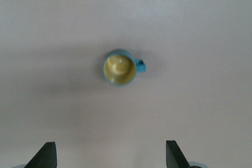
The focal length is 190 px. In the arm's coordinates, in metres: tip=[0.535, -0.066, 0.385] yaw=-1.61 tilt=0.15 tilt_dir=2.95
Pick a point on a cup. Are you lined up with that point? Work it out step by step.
Cup: pixel (121, 68)
Where the gripper would land: (121, 63)
Error right in the image ≈ 0.002 m
Error up in the image ≈ -0.015 m
Image right, in the arm's axes = (cos(yaw), sin(yaw)) = (cos(-1.61), sin(-1.61)) = (-0.039, -0.999)
Image up, in the arm's axes = (-sin(yaw), cos(yaw)) = (0.999, -0.039)
Move = error right * image right + error up * image up = 0.002 * (-0.039, -0.999) + (-0.015) * (0.999, -0.039) = (-0.015, -0.001) m
New position = tip + move = (0.535, -0.066) + (-0.015, -0.001) = (0.520, -0.067) m
Distance to move = sqrt((-0.015)^2 + (-0.001)^2) = 0.015 m
Lined up (within 0.02 m)? 0.015 < 0.02, so yes
